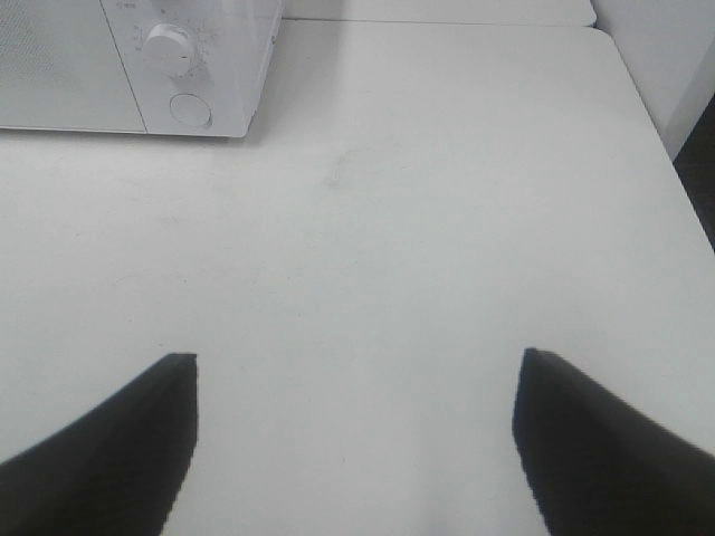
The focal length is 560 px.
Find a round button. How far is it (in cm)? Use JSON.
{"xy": [190, 111], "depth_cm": 48.8}
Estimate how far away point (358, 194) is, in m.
0.487
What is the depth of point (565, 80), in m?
0.609
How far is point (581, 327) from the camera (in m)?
0.400
